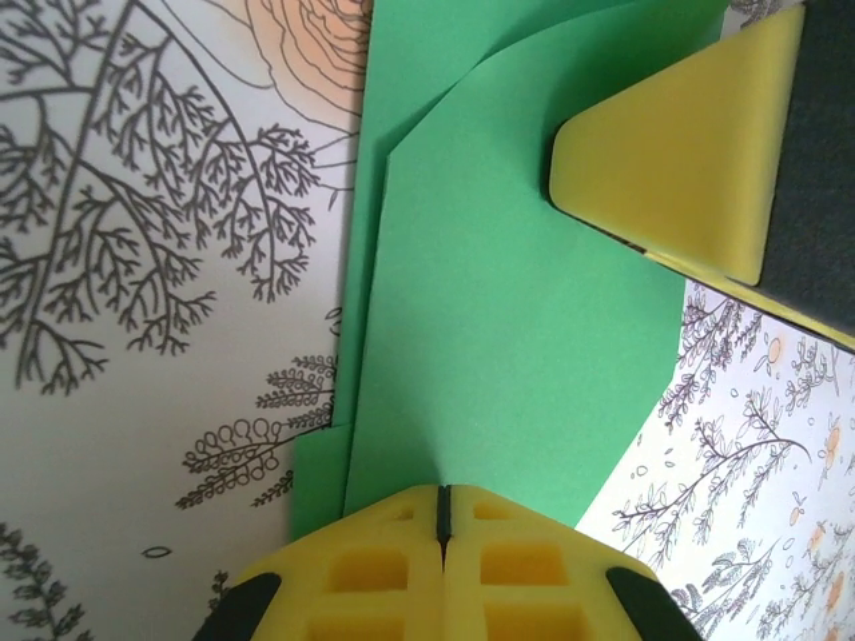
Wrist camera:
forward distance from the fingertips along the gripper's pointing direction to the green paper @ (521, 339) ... 17 mm
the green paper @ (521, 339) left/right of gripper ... right
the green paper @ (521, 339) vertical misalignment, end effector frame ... up by 26 mm
